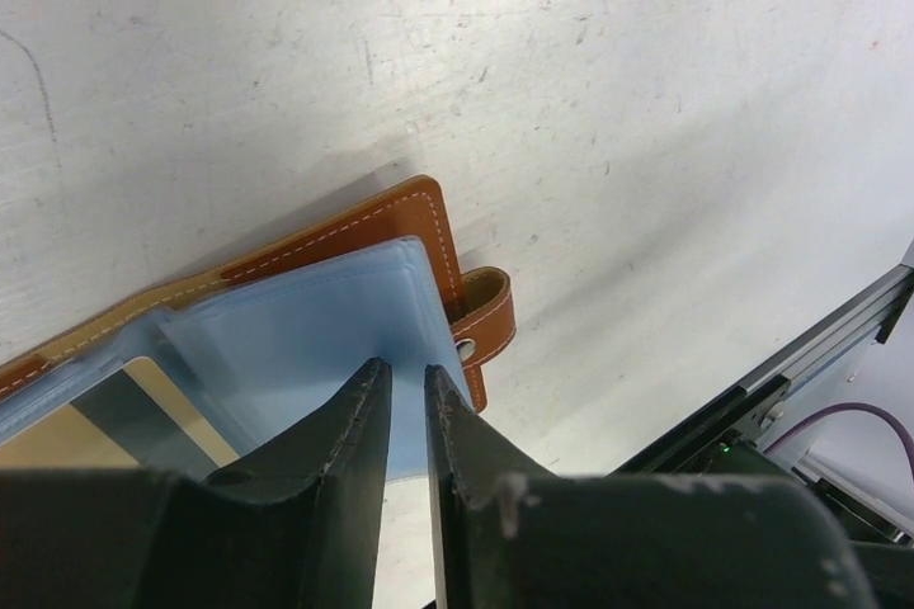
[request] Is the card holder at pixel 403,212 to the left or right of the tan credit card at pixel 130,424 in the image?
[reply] Right.
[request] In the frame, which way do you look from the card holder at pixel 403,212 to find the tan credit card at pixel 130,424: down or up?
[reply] Down.
